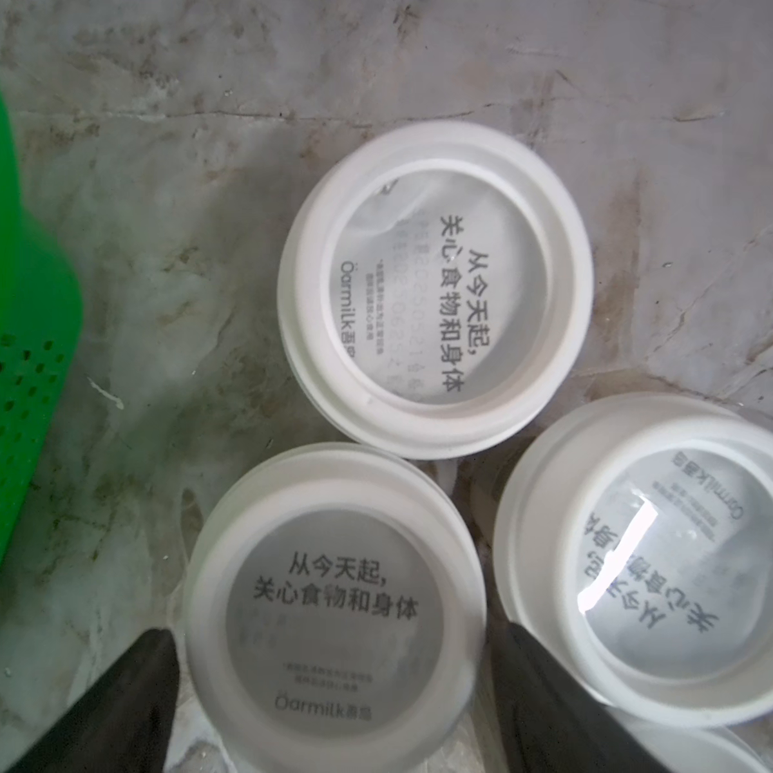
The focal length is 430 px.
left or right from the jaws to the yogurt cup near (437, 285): Right.
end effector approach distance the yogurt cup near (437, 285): 4.0 centimeters.
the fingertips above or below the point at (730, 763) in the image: Above.
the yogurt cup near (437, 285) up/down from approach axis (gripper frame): Up 6.5 centimeters.
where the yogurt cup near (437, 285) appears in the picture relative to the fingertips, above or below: Above.
